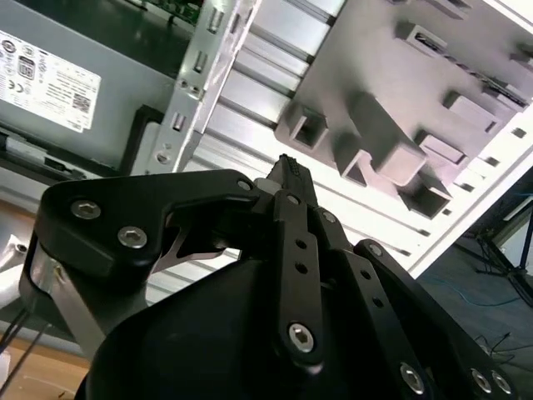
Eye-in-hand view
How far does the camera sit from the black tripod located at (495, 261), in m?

1.233m.

